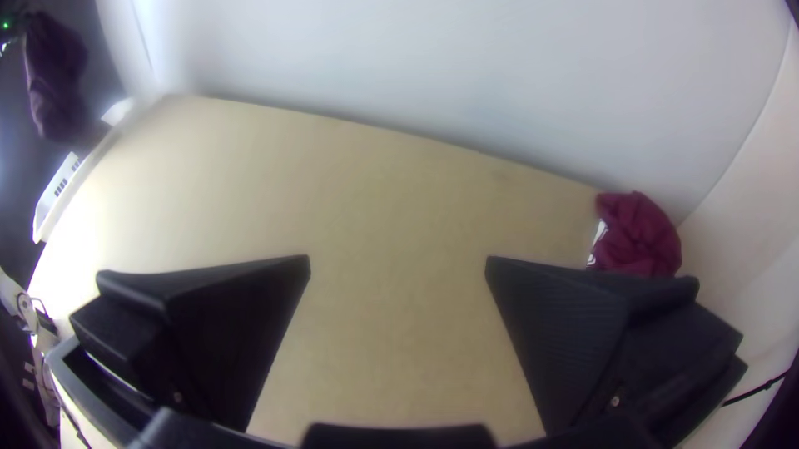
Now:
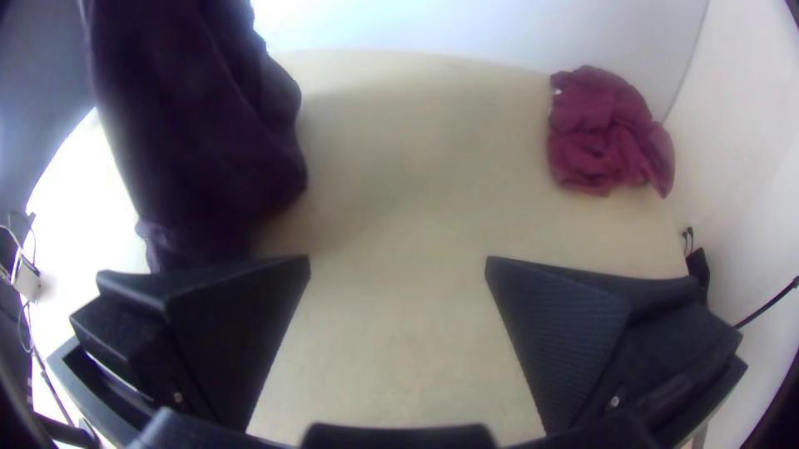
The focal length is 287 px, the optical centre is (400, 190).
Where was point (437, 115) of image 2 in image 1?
[480, 267]
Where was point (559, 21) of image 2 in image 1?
[617, 119]
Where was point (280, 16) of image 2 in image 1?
[307, 60]
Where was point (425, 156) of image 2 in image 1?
[464, 326]
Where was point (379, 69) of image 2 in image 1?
[422, 176]
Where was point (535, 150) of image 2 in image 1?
hidden
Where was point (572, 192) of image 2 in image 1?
hidden
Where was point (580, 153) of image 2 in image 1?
hidden
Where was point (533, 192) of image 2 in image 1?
hidden
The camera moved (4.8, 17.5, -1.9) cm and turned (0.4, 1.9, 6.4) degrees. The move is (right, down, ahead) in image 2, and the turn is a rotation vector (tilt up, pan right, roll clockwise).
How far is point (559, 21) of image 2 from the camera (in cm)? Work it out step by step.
In image 1: (617, 119)
Lens distortion: too large to triangulate
Depth by eye ~ 44.3 cm
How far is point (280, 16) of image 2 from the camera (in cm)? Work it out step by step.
In image 1: (307, 60)
Lens distortion: too large to triangulate
Depth by eye ~ 55.2 cm
